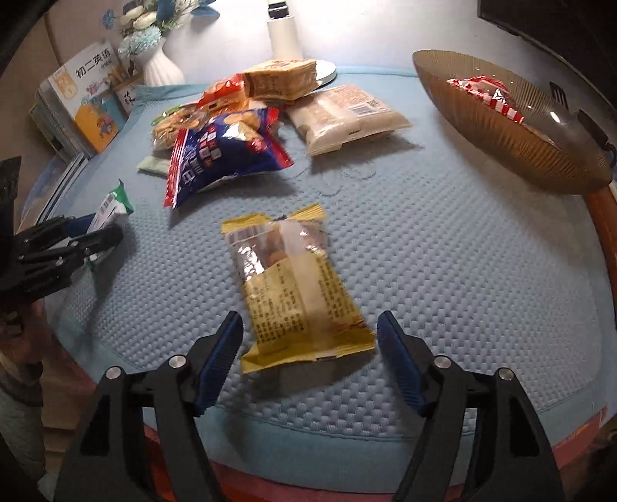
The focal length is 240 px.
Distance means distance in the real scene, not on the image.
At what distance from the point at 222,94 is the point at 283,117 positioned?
0.262 ft

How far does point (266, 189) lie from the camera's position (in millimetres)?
178

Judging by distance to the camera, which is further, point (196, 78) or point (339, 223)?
point (196, 78)

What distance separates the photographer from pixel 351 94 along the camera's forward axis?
207mm

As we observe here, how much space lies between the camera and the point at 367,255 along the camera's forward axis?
13.9cm

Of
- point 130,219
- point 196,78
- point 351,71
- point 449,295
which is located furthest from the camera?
point 196,78

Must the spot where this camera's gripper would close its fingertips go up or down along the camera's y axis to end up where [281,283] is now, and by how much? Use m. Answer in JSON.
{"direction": "up", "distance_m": 0.023}

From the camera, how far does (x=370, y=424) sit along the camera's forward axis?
91mm

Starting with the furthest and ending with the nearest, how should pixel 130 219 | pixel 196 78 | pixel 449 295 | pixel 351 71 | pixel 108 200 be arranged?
pixel 196 78, pixel 351 71, pixel 130 219, pixel 108 200, pixel 449 295

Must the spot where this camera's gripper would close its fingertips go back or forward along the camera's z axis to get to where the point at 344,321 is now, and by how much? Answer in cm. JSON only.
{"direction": "back", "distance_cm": 2.9}

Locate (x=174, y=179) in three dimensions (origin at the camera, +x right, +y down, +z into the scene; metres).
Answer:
(-0.112, -0.062, 0.169)

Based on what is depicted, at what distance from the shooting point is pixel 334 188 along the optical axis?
169mm

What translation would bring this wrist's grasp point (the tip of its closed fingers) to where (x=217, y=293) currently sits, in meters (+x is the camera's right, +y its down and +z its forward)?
(-0.058, -0.012, 0.009)

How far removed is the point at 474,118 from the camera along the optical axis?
5.23 inches

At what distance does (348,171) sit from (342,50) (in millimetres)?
348

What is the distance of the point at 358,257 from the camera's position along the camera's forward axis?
0.139m

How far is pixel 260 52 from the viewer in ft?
1.128

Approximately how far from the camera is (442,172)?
166 millimetres

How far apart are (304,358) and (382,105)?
0.207m

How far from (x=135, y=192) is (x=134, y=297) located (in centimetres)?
14.4

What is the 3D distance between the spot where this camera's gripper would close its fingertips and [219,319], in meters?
0.053

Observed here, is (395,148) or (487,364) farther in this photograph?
(395,148)

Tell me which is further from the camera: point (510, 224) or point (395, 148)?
point (395, 148)

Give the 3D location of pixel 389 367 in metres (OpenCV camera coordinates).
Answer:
(0.040, 0.057, 0.105)

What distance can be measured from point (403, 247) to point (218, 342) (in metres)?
0.114

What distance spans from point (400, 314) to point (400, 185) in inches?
3.79

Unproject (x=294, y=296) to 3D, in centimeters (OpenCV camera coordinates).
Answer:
(-0.6, 1.8, 10.3)
